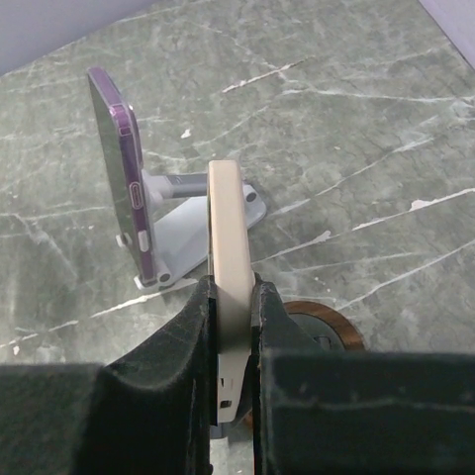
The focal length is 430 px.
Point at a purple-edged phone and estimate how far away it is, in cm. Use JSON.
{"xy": [115, 114], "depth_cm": 23.6}
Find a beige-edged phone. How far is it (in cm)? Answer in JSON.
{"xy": [228, 257], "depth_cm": 13.6}
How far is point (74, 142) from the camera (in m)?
0.52
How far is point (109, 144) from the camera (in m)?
0.27
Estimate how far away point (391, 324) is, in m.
0.28
